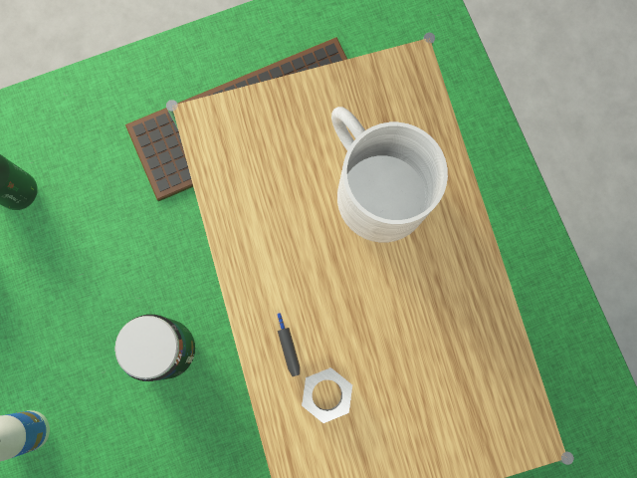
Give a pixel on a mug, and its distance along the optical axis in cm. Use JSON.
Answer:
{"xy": [387, 177], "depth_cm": 64.5}

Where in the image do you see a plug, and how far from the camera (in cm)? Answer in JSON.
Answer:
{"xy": [288, 348], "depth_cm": 61.3}

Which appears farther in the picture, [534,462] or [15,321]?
[15,321]

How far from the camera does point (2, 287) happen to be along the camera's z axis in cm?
109.9

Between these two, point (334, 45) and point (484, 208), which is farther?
point (334, 45)

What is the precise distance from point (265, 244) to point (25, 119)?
0.676 meters

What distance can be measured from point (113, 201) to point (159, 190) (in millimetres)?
75

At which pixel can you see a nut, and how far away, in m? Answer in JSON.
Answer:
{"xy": [336, 409], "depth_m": 0.596}

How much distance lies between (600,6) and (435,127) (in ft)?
5.685

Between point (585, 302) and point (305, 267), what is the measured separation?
641 millimetres

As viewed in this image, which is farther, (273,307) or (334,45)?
(334,45)

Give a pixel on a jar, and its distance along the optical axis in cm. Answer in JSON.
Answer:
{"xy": [154, 348], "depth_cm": 94.8}

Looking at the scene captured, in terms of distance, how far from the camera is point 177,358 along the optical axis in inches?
37.94

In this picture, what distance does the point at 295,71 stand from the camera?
1.150 m

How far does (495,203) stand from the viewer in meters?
1.138

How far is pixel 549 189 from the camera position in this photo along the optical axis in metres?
2.037

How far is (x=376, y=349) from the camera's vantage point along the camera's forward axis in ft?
2.049

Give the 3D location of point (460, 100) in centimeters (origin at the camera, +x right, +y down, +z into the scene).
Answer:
(22.4, -21.9, 116.4)

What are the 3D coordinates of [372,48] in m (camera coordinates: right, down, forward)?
(0.086, -0.304, 1.175)

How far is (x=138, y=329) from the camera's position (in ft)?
3.123

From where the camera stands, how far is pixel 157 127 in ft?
3.707
